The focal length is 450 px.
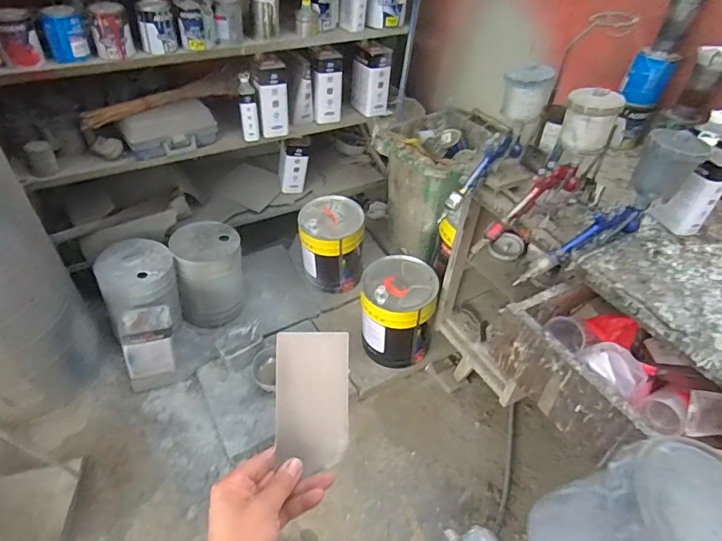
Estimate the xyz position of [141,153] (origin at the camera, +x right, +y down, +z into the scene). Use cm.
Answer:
(-81.9, -43.5, 162.1)

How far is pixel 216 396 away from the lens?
1617mm

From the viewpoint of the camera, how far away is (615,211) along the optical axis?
38.55 inches

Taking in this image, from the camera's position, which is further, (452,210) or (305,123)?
(305,123)

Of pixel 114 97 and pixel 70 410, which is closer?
pixel 70 410

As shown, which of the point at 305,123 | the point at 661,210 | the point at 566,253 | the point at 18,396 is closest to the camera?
the point at 566,253

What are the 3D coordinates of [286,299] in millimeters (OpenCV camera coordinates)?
(-333, 128, 1964)

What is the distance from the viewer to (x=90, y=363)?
1605 millimetres

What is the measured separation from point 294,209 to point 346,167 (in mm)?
430

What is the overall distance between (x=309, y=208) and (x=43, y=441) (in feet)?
4.20

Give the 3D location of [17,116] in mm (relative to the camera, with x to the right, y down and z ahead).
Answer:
(-1271, -570, 1575)

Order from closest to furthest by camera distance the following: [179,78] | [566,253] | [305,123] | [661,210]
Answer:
[566,253], [661,210], [179,78], [305,123]

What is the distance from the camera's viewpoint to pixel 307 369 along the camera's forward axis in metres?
0.44

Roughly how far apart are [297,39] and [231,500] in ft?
5.45

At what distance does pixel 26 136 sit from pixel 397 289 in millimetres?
1495

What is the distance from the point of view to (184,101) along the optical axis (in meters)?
1.66

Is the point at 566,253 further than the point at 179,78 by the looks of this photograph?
No

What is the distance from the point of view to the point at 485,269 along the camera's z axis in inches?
55.09

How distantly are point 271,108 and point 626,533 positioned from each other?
1.75 meters

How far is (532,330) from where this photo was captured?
0.95 metres

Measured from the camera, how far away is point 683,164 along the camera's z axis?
881mm

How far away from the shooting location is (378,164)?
7.828 feet

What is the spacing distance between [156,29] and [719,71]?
1534 mm
